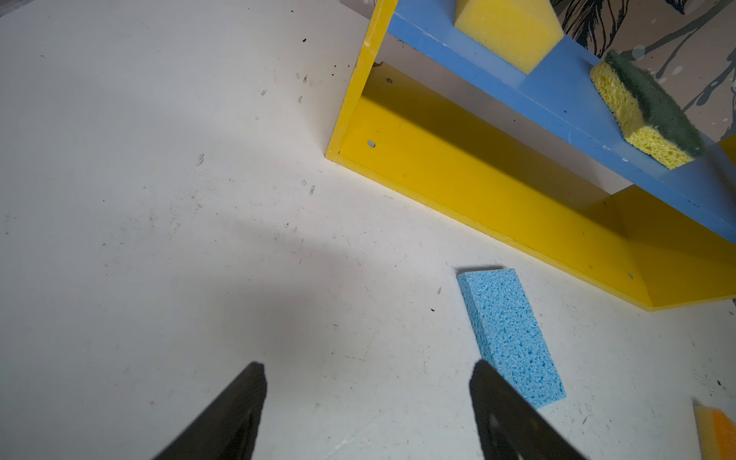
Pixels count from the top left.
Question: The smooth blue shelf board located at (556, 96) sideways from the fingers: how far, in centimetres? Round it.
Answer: Should be 15 cm right.

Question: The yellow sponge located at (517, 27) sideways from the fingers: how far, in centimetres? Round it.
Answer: Should be 11 cm right.

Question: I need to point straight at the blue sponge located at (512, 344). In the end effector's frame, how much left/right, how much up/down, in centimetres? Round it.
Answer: Go 14 cm right and 12 cm down.

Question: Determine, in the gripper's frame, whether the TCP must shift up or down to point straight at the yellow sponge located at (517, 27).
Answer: It's up.

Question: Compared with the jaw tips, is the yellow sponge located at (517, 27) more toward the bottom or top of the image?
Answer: The yellow sponge located at (517, 27) is closer to the top edge than the jaw tips.

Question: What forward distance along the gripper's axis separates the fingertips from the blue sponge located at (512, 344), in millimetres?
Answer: Something like 113 mm.

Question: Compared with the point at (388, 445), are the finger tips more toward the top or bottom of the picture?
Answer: The finger tips are closer to the top edge than the point at (388, 445).

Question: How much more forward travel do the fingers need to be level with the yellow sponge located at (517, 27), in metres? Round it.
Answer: About 0.16 m, forward only.

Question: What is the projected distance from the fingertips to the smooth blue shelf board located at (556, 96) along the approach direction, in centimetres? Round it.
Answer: 17 cm ahead.

